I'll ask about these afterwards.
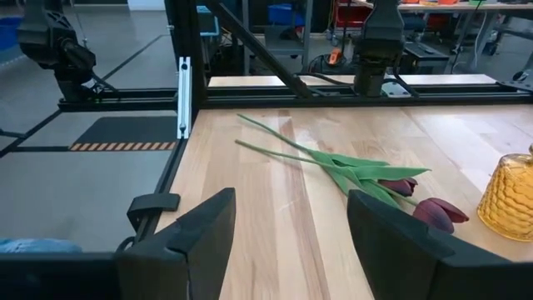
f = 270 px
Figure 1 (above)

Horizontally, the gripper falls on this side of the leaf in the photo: left
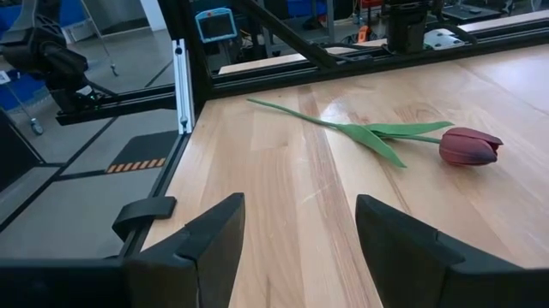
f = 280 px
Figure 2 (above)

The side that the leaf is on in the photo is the right.
